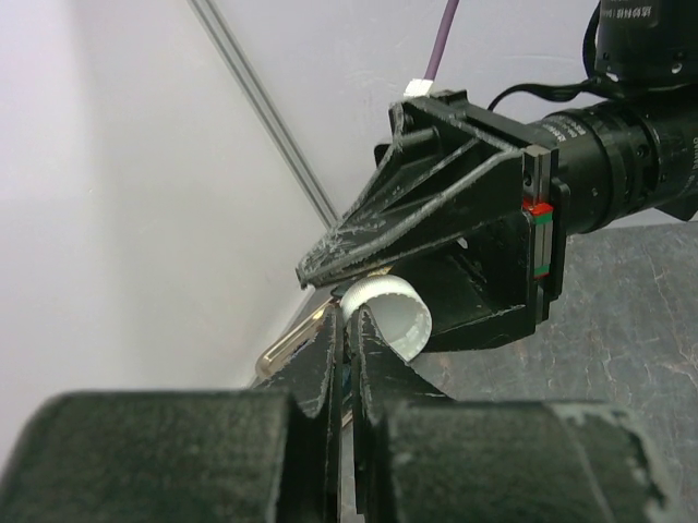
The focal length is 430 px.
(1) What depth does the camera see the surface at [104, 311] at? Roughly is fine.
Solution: 591 mm
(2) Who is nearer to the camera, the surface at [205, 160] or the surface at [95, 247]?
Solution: the surface at [95, 247]
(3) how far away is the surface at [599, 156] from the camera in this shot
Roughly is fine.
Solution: 179 mm
